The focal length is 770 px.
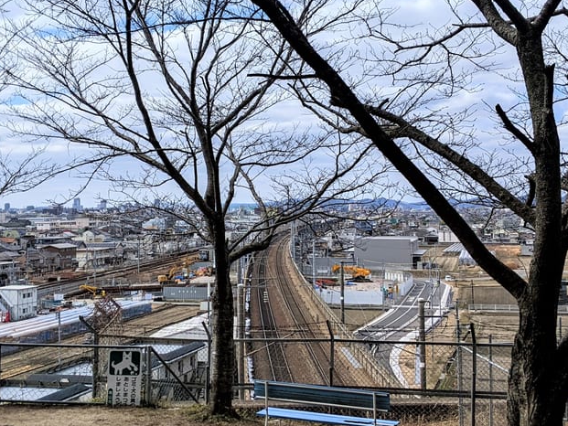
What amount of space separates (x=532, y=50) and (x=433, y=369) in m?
22.1

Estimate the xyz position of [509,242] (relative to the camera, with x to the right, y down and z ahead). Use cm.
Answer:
(321, 41, 1110)

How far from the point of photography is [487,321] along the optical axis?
34381 millimetres

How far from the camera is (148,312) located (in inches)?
1191

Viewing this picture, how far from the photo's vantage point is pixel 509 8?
6.99 m

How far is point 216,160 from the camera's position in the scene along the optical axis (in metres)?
11.5

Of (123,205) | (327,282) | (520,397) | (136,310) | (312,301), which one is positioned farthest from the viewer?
(327,282)

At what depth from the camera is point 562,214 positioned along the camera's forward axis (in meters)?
7.41

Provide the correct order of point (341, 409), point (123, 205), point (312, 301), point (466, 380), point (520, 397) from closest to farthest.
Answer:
1. point (520, 397)
2. point (341, 409)
3. point (123, 205)
4. point (466, 380)
5. point (312, 301)

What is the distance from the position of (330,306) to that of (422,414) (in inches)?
767

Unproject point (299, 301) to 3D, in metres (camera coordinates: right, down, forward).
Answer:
(0.78, 4.46, 39.85)

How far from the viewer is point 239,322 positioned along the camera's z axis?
20834 mm

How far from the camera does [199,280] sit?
3683cm

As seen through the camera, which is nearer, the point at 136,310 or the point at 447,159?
the point at 447,159

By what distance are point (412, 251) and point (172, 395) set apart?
109 ft

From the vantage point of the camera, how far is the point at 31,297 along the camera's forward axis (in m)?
26.2

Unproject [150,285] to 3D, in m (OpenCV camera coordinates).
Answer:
(-6.97, 3.76, 40.52)

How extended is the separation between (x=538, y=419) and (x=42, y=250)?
25.8m

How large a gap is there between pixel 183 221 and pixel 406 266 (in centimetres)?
4021

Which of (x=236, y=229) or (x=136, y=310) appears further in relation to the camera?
(x=136, y=310)

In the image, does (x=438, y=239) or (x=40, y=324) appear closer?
(x=40, y=324)

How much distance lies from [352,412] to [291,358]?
57.6ft

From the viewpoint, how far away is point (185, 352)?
17.3 metres
